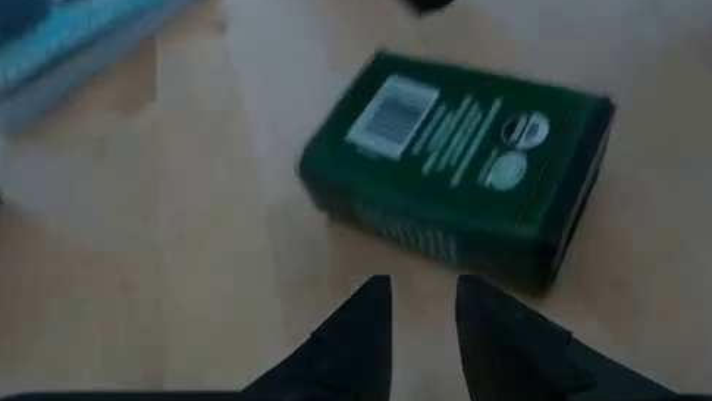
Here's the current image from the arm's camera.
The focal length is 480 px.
What depth would a depth sensor at the camera report for point (129, 328)? -> approximately 16.6 cm
Estimate, in the real 3D scene, the distance from point (129, 328) to point (328, 30). -> approximately 16.1 cm
Can you tell me which is farther away, point (576, 115) or point (345, 96)? -> point (345, 96)
